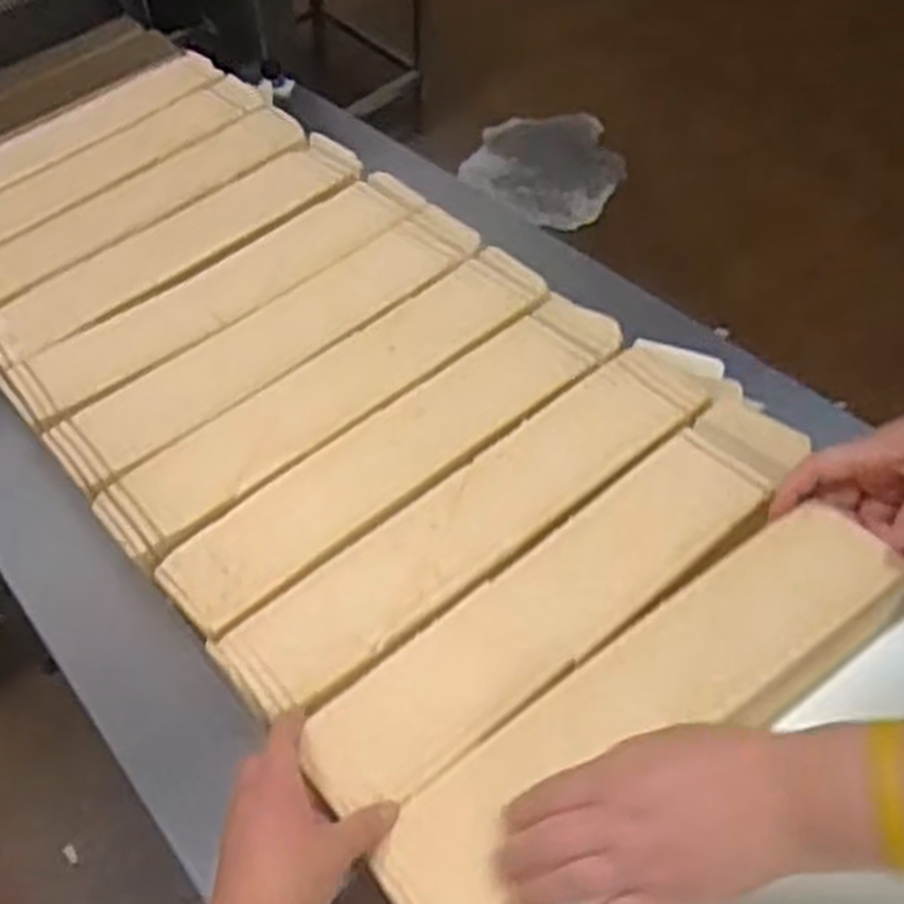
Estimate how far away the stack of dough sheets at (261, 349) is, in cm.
82.5
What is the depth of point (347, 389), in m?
0.769
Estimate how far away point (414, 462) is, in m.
0.719
